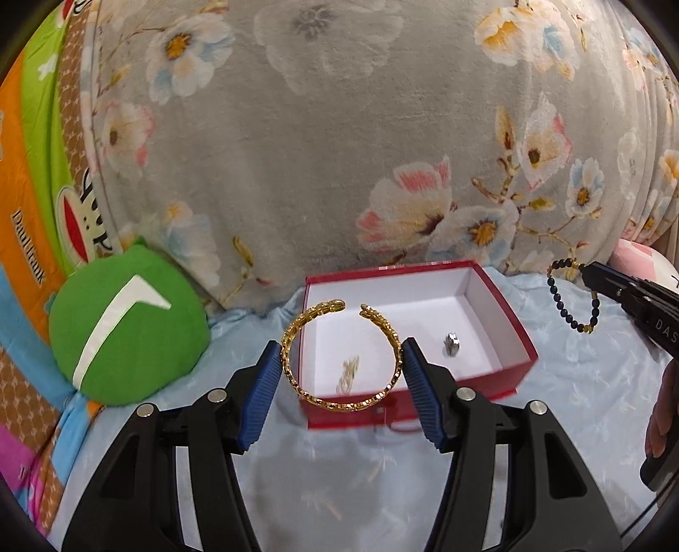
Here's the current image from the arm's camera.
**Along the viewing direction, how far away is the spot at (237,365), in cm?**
41.5 centimetres

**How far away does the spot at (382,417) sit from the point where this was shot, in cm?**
30.6 centimetres

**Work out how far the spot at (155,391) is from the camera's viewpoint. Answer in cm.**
35.9 centimetres

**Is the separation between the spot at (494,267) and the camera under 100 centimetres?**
yes

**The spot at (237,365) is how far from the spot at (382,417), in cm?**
26.1 centimetres

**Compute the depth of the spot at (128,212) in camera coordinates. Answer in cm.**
40.6 centimetres

